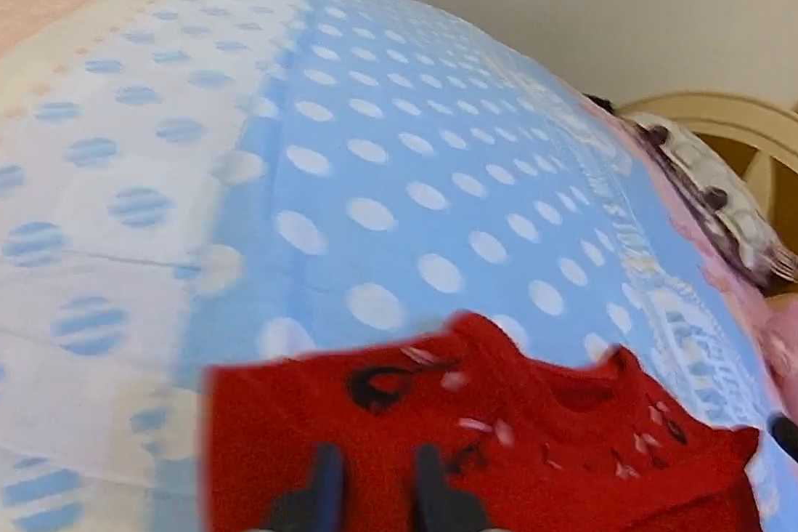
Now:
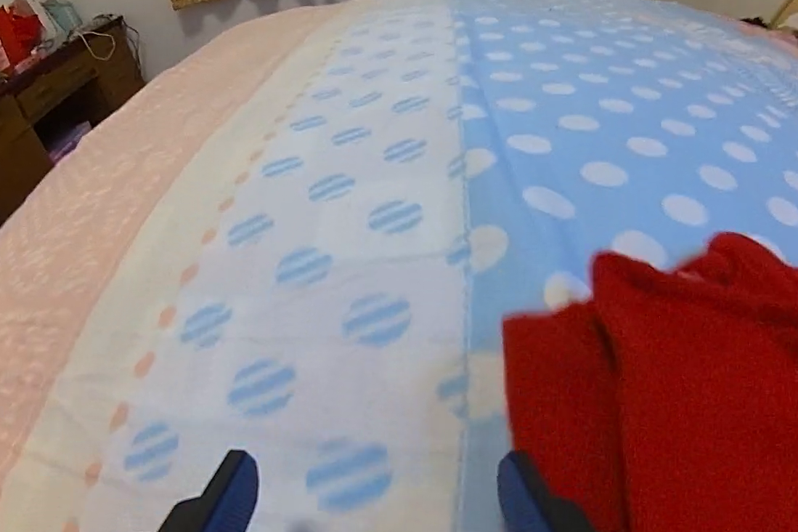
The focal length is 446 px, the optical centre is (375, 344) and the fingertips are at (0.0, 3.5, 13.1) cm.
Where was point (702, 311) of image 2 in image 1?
[420, 396]
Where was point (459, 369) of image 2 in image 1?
[159, 402]
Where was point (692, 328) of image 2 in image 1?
[402, 410]
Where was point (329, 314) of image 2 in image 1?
[44, 308]
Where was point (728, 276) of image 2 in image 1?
[460, 360]
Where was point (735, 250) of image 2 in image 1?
[475, 334]
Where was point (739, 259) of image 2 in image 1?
[477, 344]
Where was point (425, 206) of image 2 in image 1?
[173, 203]
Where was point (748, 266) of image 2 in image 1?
[484, 353]
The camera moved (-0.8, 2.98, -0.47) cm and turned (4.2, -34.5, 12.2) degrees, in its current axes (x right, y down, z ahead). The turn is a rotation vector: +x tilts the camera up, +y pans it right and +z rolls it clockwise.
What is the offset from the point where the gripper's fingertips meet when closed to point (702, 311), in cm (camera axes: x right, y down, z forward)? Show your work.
Match in image 1: (420, 396)
Lens distortion: too large to triangulate
Depth: about 14.4 cm
Right of the camera: about 13.2 cm
Down from the camera: about -1.4 cm
Offset = (right, down, depth) - fingertips = (13.2, -1.4, 14.4) - (0.0, 3.5, 13.1) = (13.2, -4.9, 1.3) cm
Between the fingers? no
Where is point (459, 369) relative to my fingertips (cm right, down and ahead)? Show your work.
Match in image 1: (159, 402)
Lens distortion: too large to triangulate
Depth: about 16.9 cm
Right of the camera = (x - centre x) * depth / focal length = (459 - 375) * 16.9 / 446 = 3.2 cm
Down from the camera = (y - centre y) * depth / focal length = (369 - 344) * 16.9 / 446 = 0.9 cm
Offset = (right, down, depth) - fingertips = (3.2, 0.9, 16.9) - (0.0, 3.5, 13.1) = (3.2, -2.6, 3.8) cm
Between the fingers? no
